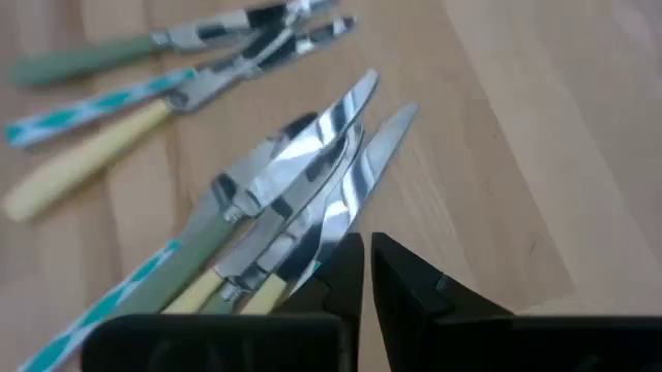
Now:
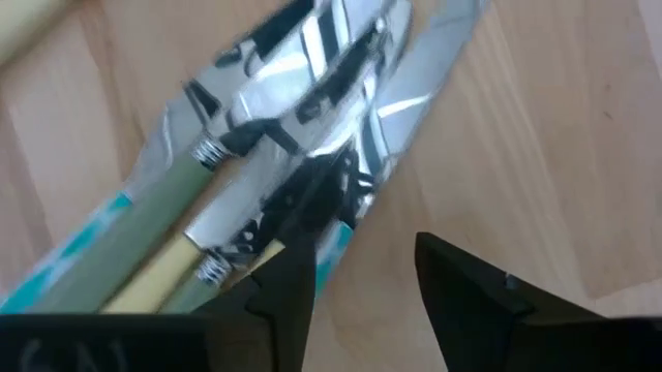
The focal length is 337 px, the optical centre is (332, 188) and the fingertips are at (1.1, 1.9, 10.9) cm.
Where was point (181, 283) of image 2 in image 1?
[209, 301]
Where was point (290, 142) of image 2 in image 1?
[286, 208]
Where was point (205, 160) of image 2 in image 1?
[232, 220]
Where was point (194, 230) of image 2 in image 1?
[220, 265]
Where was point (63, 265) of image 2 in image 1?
[132, 286]
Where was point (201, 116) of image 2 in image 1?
[231, 193]
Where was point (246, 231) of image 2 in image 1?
[254, 267]
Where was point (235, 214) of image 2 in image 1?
[249, 254]
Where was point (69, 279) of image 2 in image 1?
[136, 295]
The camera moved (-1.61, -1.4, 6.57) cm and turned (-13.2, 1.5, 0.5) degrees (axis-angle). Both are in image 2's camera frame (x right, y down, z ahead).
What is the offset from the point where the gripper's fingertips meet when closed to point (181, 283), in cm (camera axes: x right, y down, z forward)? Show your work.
Match in image 1: (209, 301)
Lens distortion: small
Corrected for the turn = (209, 301) rotated by (13.2, -1.5, -0.5) degrees = (206, 221)
Shift in y = 221 - 283 = -62 px
Pixels from centre = 221 - 188 = 33 px
Depth = (focal length * move down - pixels from centre * move ahead) / shift = (337 * (-1.4) - 33 * 6.57) / (-62) = (-471.8 - 216.81) / (-62) = -688.61 / (-62) = 11.1 cm
Right of the camera = (x - centre x) * depth / focal length = (181 - 332) * 11.1 / 337 = -5.0 cm
Down from the camera = (y - centre y) * depth / focal length = (283 - 188) * 11.1 / 337 = 3.1 cm
Offset = (right, down, depth) - fingertips = (-5.0, 3.1, 11.1) - (1.1, 1.9, 10.9) = (-6.1, 1.2, 0.2) cm
Is that point where the fingertips would close? no
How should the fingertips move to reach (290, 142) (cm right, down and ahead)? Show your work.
Match in image 1: (286, 208)
Lens distortion: small
Corrected for the turn = (286, 208) rotated by (13.2, -1.5, -0.5) degrees = (276, 130)
Shift in x = 276 - 290 = -14 px
Pixels from centre = 276 - 332 = -56 px
Depth = (focal length * move right - pixels from centre * move ahead) / shift = (337 * (-1.61) - (-56) * 6.57) / (-14) = (-542.57 - (-367.92)) / (-14) = -174.65 / (-14) = 12.5 cm
Right of the camera = (x - centre x) * depth / focal length = (290 - 332) * 12.5 / 337 = -1.6 cm
Down from the camera = (y - centre y) * depth / focal length = (142 - 188) * 12.5 / 337 = -1.7 cm
Offset = (right, down, depth) - fingertips = (-1.6, -1.7, 12.5) - (1.1, 1.9, 10.9) = (-2.7, -3.6, 1.6) cm
Is that point where the fingertips would close? no
